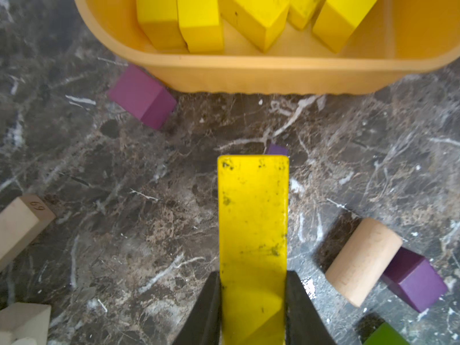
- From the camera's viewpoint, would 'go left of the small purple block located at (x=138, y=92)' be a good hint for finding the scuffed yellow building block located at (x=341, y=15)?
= no
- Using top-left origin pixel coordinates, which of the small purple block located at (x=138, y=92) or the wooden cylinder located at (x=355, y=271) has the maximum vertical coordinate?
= the wooden cylinder
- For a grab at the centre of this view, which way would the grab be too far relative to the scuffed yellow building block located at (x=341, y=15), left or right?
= left
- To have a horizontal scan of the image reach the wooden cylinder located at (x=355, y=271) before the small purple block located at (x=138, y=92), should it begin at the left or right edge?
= right
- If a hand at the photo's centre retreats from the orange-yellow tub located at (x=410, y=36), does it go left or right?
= left
